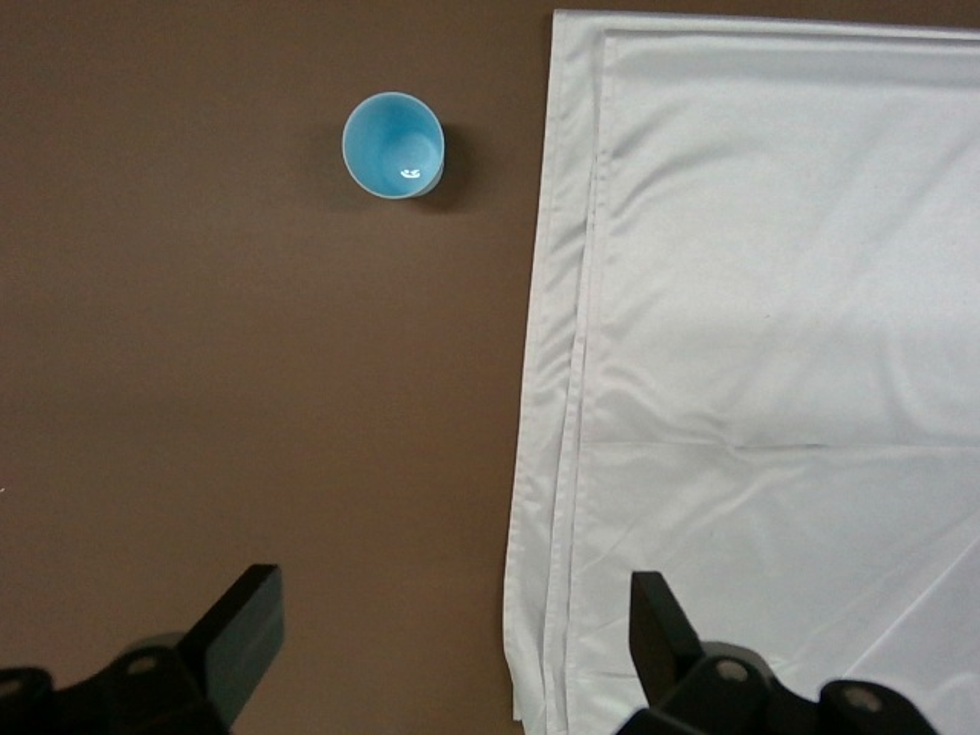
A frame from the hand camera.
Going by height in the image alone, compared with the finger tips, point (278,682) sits lower.
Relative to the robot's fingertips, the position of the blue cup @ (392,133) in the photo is higher.
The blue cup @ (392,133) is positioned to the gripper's left.
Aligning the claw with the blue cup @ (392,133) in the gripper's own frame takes 7.8 centimetres left and 23.7 centimetres up.
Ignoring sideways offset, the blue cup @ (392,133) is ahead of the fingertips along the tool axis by 36.6 centimetres.
